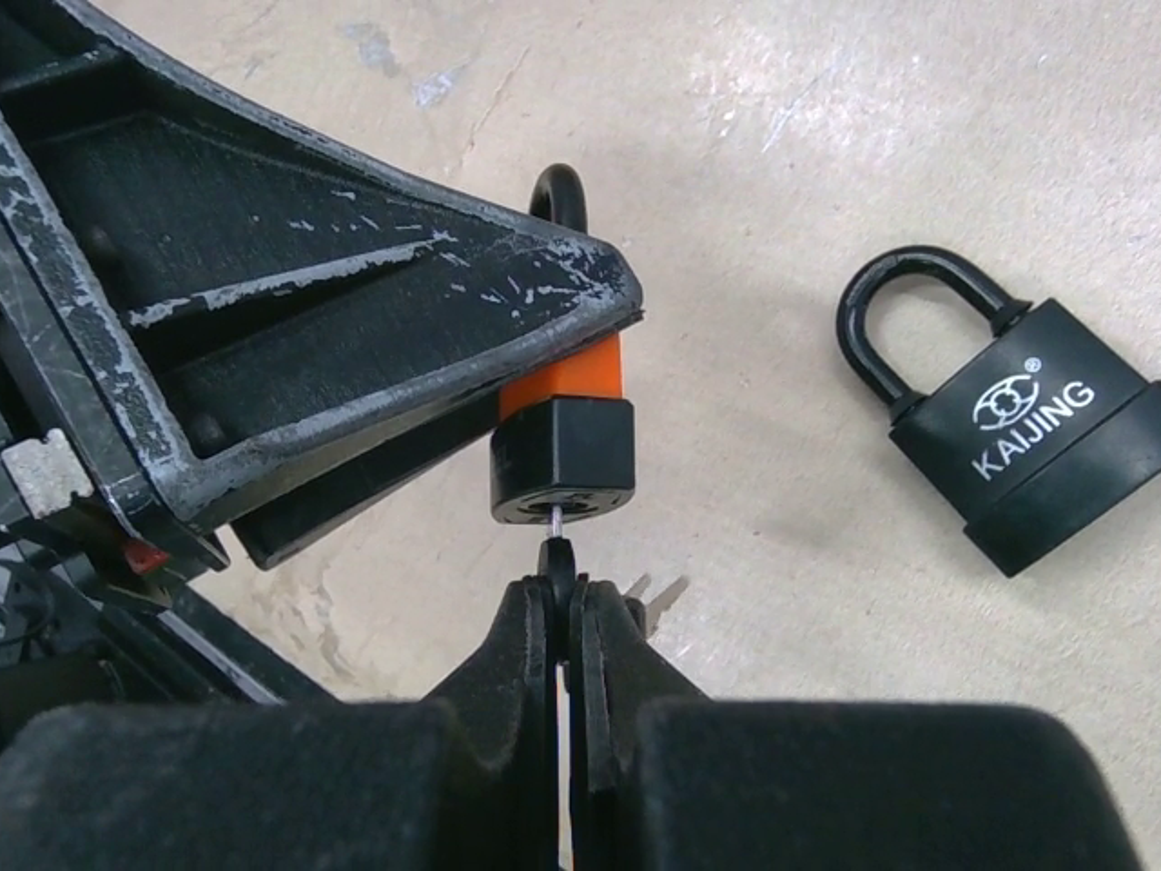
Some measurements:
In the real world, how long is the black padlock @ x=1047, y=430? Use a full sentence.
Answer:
The estimated length of the black padlock @ x=1047, y=430 is 0.084 meters.
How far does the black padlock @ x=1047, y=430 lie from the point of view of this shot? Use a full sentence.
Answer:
From the viewpoint of this photo, the black padlock @ x=1047, y=430 is 0.189 meters away.
